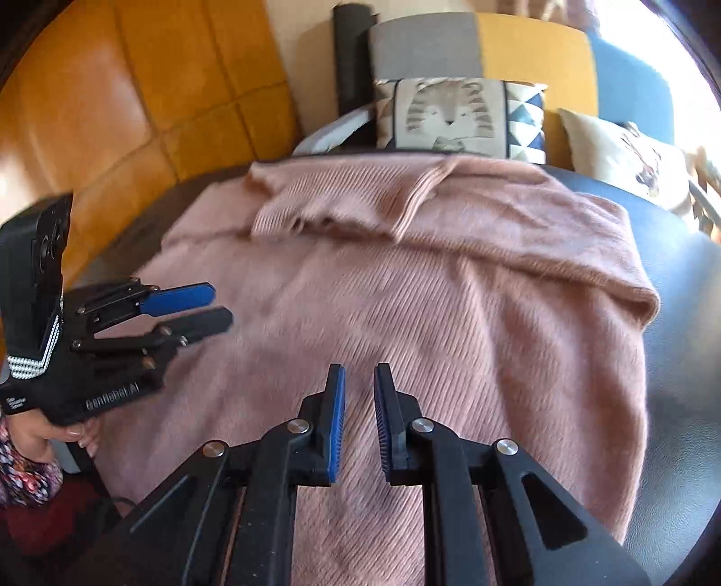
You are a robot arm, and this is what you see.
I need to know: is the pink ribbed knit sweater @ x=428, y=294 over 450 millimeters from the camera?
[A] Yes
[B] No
B
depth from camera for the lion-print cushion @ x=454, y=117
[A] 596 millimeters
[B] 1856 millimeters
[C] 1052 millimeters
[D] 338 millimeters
A
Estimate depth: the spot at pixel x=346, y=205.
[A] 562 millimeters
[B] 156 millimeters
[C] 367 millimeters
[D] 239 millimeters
D
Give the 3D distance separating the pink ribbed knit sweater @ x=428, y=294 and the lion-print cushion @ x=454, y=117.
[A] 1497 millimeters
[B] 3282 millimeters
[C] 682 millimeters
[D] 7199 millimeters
C
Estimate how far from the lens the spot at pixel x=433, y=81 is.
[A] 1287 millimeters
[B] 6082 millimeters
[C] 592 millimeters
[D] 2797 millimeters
C
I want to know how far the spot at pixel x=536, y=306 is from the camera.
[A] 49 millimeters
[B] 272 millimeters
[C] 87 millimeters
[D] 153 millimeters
D
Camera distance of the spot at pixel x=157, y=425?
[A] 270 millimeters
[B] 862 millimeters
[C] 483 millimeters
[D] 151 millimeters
D
